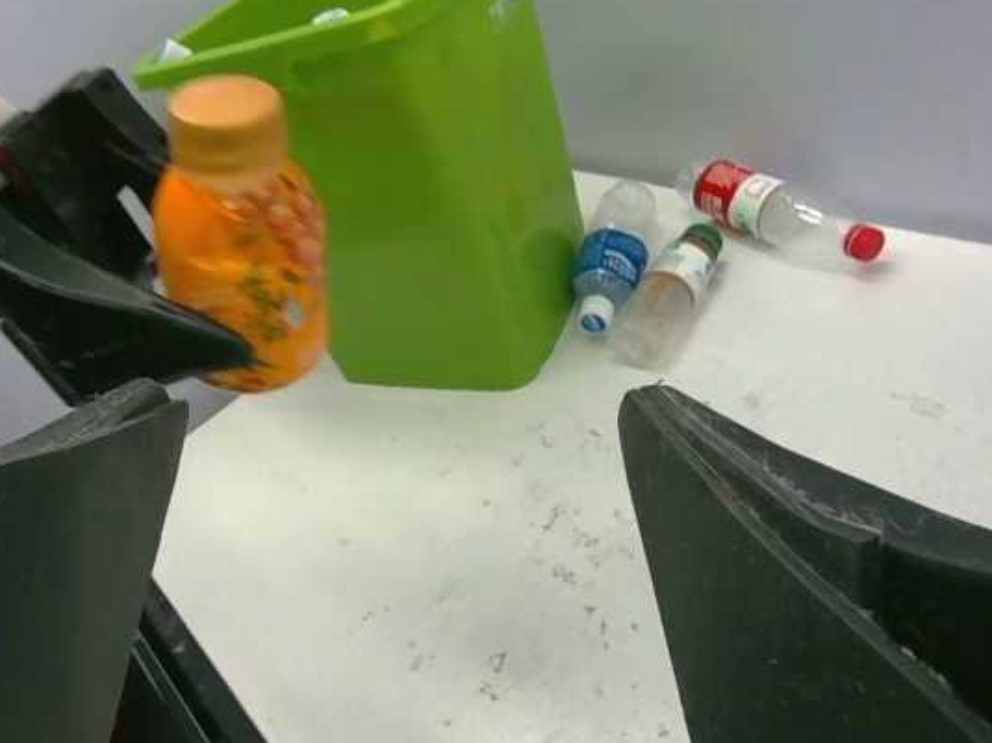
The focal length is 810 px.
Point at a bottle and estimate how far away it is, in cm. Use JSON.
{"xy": [238, 212], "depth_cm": 27.9}
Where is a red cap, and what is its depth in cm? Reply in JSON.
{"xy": [864, 236], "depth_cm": 70.4}
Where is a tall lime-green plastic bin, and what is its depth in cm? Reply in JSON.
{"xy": [429, 147], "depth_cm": 61.5}
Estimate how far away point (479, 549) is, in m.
0.630
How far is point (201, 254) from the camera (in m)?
0.284
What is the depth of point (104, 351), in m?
0.311
